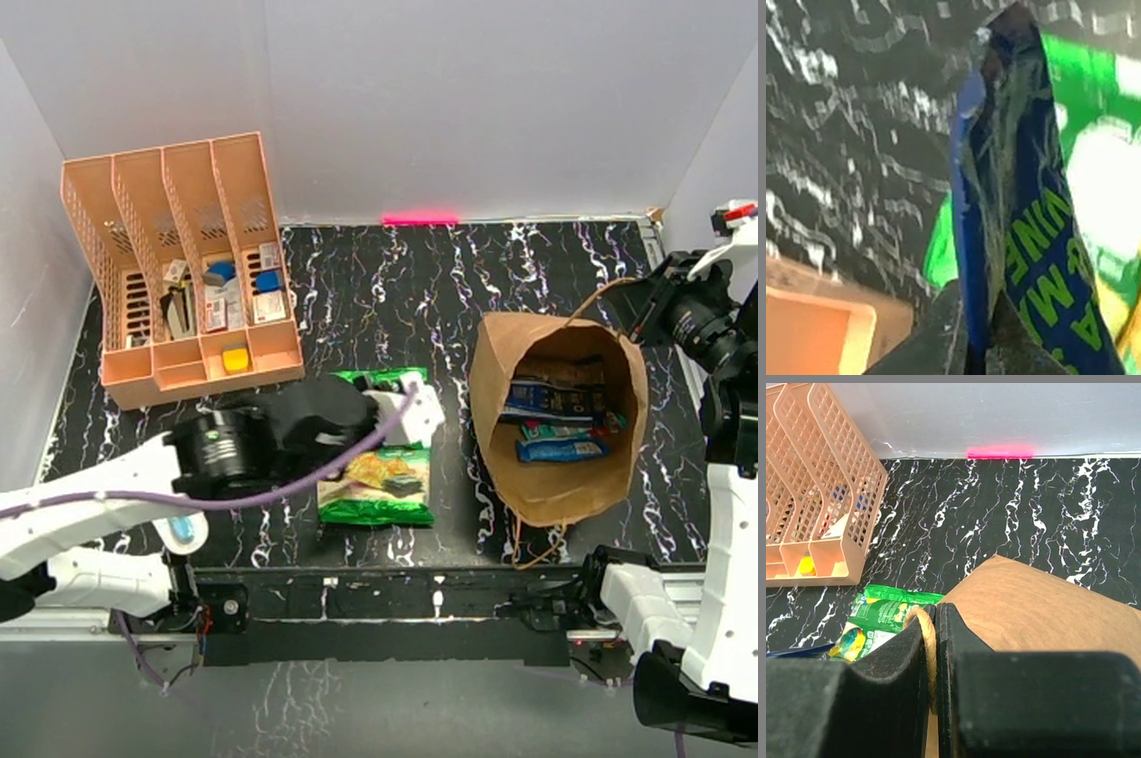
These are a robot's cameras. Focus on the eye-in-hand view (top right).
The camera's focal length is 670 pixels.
Looking at this photo, what's the depth of the blue packet at x=1031, y=195? Measure in inches. Tell me briefly.
Answer:
About 6.3 in from the camera.
is the spot at pixel x=840, y=96 behind the spot at pixel x=788, y=287 depth-wise
Answer:
yes
I want to know how far the spot at pixel x=1072, y=154 is from the camera. Measure in inches. Tell me briefly.
Answer:
Approximately 15.9 in.
closest to cam between the spot at pixel x=1060, y=16 and the spot at pixel x=884, y=229? Answer in a sentence.
Answer:
The spot at pixel x=1060, y=16 is closer to the camera.
What's the z-distance of the spot at pixel x=940, y=72 from the camera? Measure in inches. Tell me briefly.
Answer:
19.7 in from the camera.
Distance of the spot at pixel x=952, y=256 from the lens? Measure in inches. Tell me briefly.
Answer:
Approximately 18.2 in.
Work out how far the blue packet at x=1031, y=195 is from the spot at pixel x=884, y=229. Measure in inches. Answer in a sentence.
Answer:
I'd say 14.3 in.
